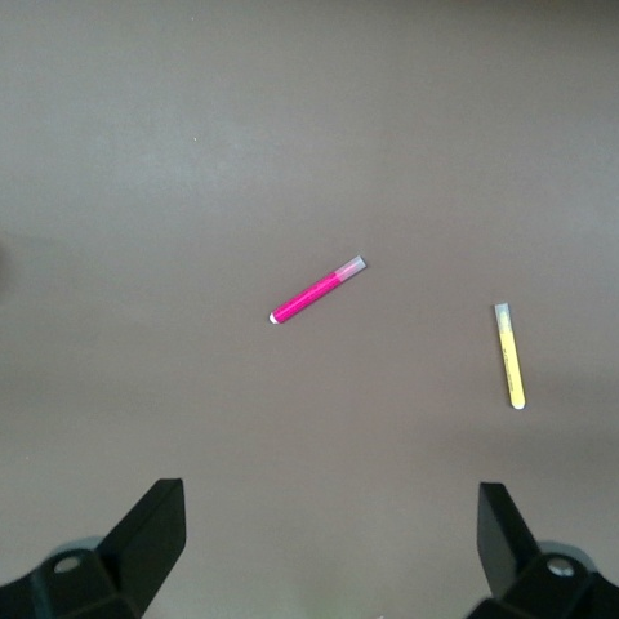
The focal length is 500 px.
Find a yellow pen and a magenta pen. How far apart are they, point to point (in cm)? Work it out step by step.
Yellow pen: pixel (502, 310), depth ≈ 60.2 cm
Magenta pen: pixel (356, 265), depth ≈ 59.6 cm
Offset in the image plane ≈ 18.4 cm
Depth offset = 60.2 − 59.6 = 0.6 cm
Total distance = √(offset in the image plane² + depth offset²) = √(18.4² + 0.6²) = 18.4 cm
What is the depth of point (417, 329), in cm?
61.1
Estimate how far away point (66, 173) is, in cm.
59.5
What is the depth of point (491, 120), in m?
0.573
